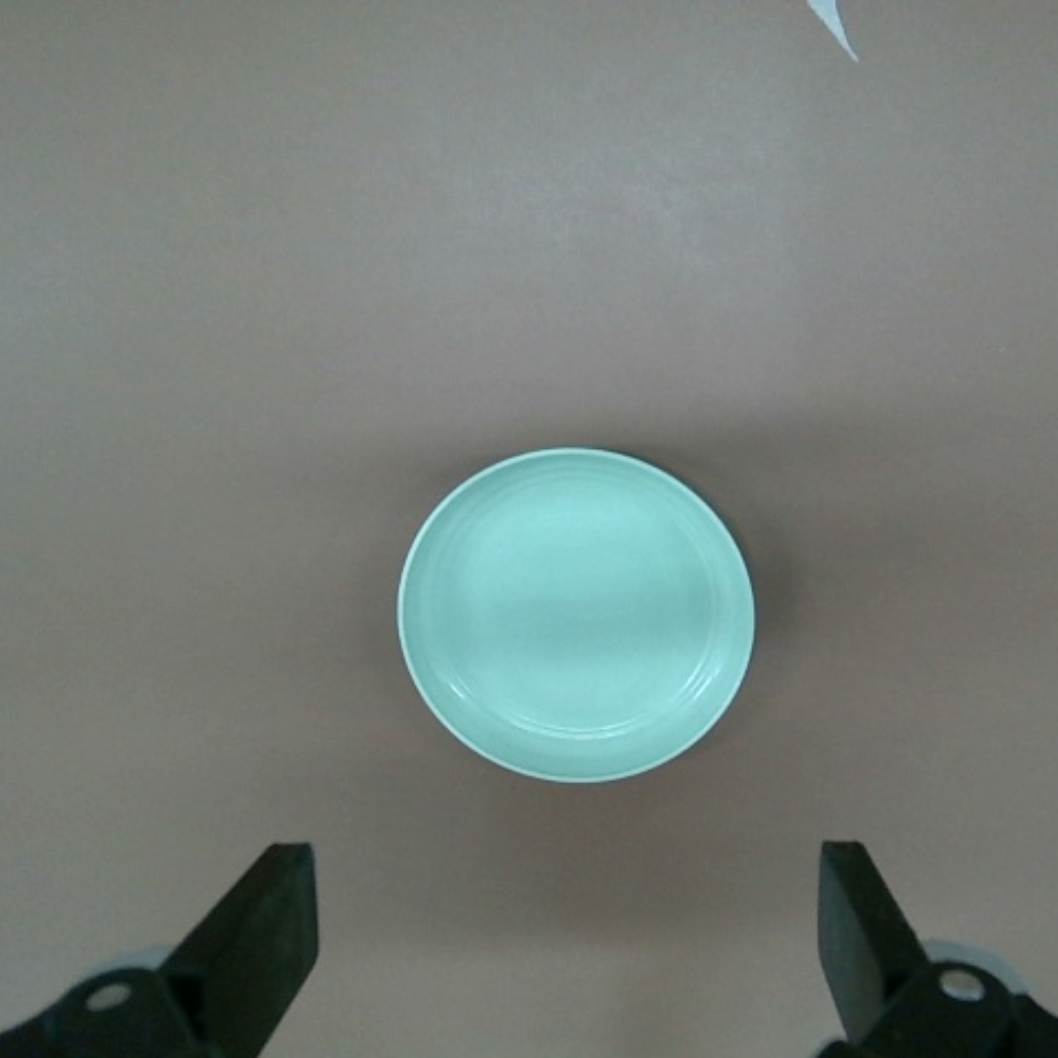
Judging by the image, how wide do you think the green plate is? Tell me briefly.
Probably around 19.6cm.

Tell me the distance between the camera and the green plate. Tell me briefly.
Maybe 49.1cm.

